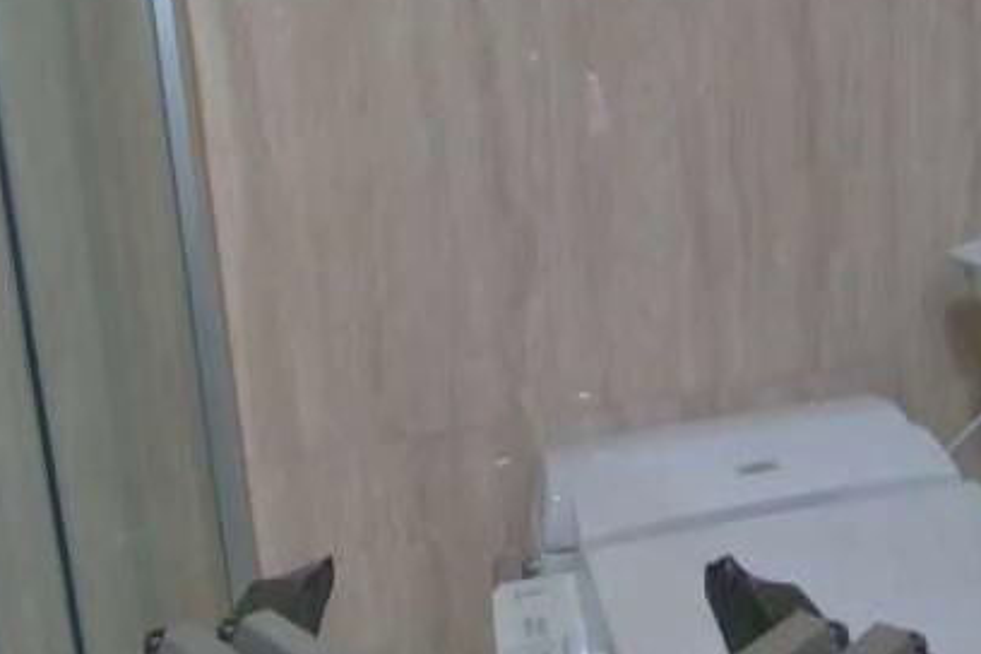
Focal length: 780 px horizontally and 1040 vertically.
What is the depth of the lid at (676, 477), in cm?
81.4
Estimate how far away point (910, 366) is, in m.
1.045
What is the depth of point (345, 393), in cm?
100.1
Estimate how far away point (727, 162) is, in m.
0.995
